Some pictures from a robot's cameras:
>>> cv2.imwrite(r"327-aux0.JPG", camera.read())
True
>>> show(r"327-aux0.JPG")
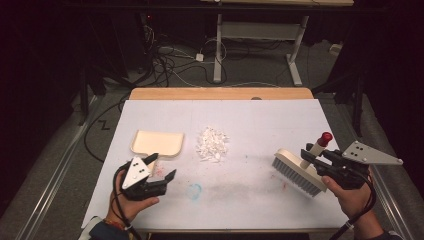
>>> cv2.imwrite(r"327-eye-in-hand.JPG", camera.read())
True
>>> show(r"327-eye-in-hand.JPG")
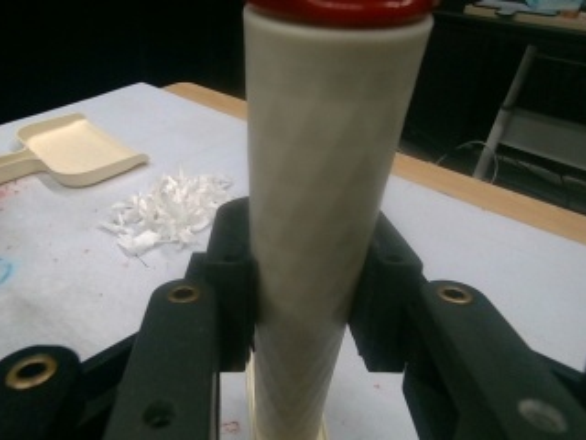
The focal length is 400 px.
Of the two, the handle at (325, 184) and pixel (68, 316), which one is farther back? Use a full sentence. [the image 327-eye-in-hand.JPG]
Of the handle at (325, 184) and pixel (68, 316), the more remote from the camera is pixel (68, 316).

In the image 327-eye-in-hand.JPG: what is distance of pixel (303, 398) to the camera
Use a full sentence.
The camera is separated from pixel (303, 398) by 0.106 metres.

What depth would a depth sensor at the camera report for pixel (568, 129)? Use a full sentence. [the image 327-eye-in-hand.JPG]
Pixel (568, 129) lies at roughly 1.497 metres from the camera.

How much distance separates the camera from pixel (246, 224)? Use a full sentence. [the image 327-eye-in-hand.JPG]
Pixel (246, 224) has a depth from the camera of 0.092 metres.

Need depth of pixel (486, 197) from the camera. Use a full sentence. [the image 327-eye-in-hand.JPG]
From the look of it, pixel (486, 197) is 0.500 metres from the camera.

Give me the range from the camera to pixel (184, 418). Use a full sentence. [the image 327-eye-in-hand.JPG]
The range from the camera to pixel (184, 418) is 0.046 metres.

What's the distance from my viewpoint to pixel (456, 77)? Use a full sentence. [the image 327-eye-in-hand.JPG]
Relative to the camera, pixel (456, 77) sits at a depth of 1.687 metres.

